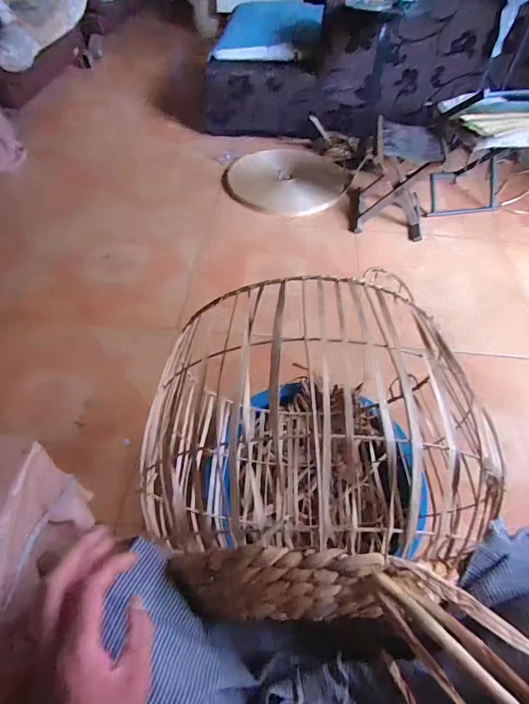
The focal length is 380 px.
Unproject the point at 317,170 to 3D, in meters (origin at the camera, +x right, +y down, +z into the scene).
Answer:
(0.231, -0.791, 1.673)

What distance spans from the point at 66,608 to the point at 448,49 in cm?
208.7

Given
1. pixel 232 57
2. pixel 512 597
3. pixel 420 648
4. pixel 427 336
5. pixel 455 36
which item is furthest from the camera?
pixel 232 57

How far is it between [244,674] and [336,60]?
6.633 ft

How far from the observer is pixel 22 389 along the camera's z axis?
108.8 cm

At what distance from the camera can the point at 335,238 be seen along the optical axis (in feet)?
5.159

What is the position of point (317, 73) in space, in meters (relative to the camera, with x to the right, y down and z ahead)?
(0.234, -1.229, 1.693)

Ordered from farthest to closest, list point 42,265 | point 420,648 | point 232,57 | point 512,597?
point 232,57 > point 42,265 > point 512,597 > point 420,648

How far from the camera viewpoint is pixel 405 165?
141.4cm

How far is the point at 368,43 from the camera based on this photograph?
1516 millimetres

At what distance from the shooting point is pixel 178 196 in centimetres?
164.8

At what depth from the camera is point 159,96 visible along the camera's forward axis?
2.020m

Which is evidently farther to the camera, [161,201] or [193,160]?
[193,160]

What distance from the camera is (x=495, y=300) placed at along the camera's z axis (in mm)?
1349

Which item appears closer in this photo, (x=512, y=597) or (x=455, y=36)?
(x=512, y=597)

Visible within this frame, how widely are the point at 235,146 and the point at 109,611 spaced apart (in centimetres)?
202.5

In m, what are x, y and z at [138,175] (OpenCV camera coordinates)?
(-0.570, -0.797, 1.731)

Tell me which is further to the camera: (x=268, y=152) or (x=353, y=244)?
(x=268, y=152)

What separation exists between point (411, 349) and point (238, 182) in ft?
5.196

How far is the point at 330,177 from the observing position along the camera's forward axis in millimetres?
1659

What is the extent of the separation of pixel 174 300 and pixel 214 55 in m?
1.226

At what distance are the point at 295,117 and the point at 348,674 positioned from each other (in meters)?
2.006

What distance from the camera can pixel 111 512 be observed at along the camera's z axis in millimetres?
1022
